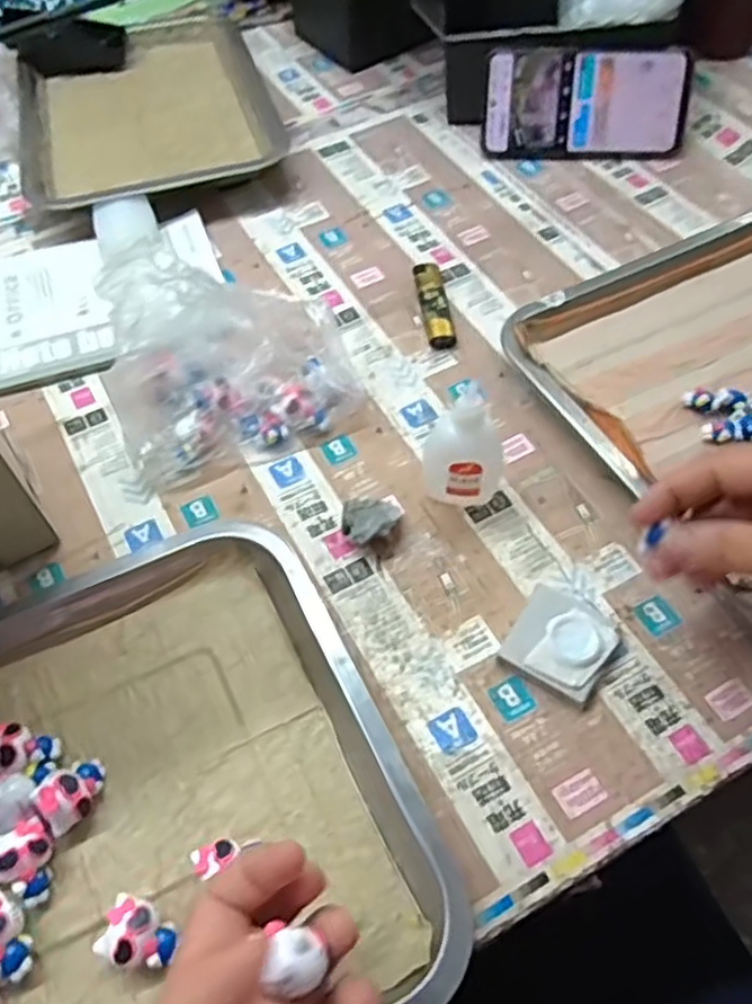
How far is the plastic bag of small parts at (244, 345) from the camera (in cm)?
44.5
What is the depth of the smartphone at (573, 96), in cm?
61.7
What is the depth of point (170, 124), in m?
0.642
